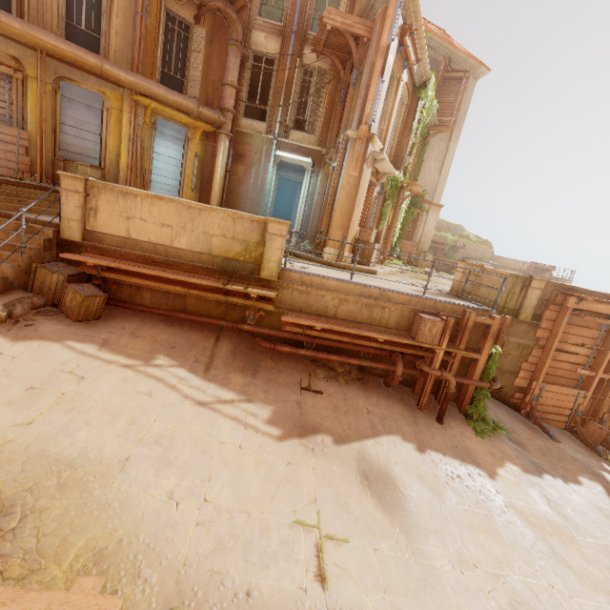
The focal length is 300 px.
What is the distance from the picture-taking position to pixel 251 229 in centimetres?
750

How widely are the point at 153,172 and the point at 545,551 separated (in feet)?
53.4

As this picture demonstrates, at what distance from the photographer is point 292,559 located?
3.80 metres

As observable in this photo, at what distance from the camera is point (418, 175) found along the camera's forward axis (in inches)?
794

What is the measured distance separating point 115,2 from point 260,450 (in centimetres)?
1476

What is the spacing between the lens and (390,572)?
4.09 metres

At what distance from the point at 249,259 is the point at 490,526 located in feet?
24.1

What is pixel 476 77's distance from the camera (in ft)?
64.2

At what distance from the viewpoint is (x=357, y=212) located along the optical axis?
11773 millimetres

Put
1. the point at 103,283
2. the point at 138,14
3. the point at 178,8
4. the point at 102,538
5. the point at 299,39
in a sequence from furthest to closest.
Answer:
the point at 299,39 > the point at 178,8 > the point at 138,14 > the point at 103,283 > the point at 102,538

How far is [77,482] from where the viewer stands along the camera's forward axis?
3.68 metres

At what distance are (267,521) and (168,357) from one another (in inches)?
150

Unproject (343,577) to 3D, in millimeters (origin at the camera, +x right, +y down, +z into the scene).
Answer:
(481, 3393, 3803)

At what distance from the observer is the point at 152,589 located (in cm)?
301

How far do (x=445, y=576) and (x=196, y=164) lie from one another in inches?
593

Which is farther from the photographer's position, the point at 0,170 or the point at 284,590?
the point at 0,170

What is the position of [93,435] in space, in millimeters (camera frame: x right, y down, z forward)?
(-3020, 1861, 4363)

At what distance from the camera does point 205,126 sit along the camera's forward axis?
1261 centimetres

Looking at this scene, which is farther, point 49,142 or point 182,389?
point 49,142

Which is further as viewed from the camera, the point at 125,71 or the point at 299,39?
the point at 299,39

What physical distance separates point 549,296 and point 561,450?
15.8ft

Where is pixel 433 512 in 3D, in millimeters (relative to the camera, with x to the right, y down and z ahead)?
(2256, 3648, 5367)

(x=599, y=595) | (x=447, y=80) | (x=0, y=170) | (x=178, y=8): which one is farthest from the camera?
(x=447, y=80)
